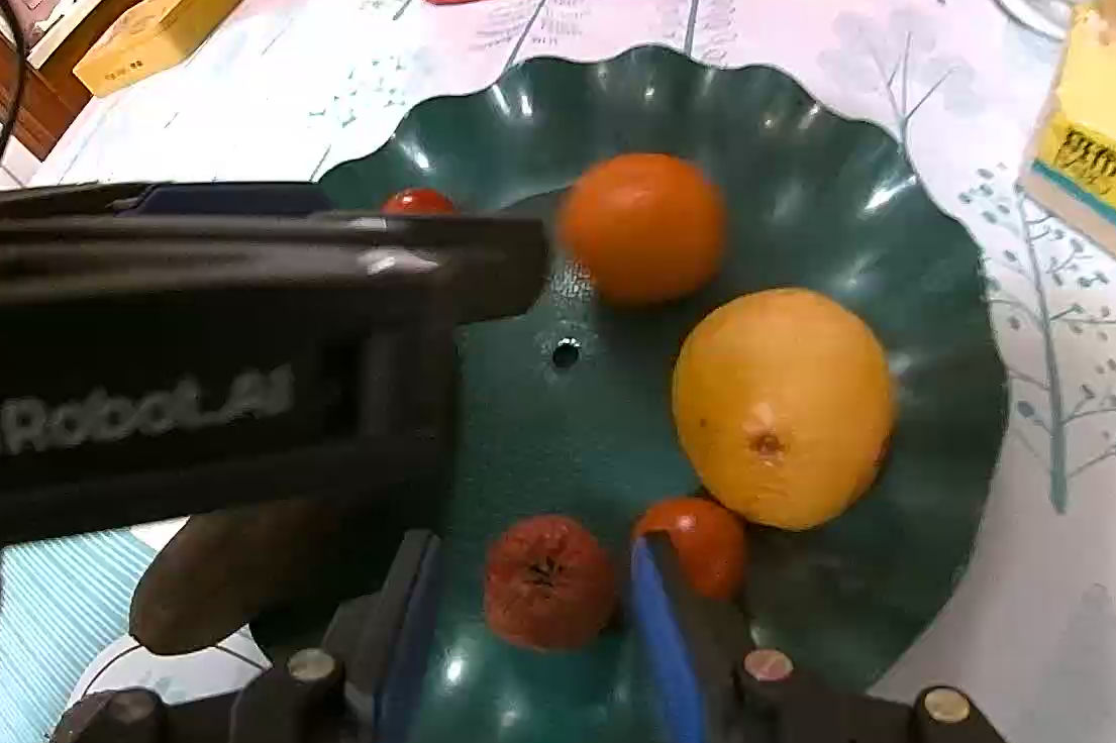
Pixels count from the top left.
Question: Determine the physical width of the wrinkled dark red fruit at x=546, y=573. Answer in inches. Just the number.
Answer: 1.2

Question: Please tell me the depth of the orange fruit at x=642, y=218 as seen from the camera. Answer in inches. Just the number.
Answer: 6.0

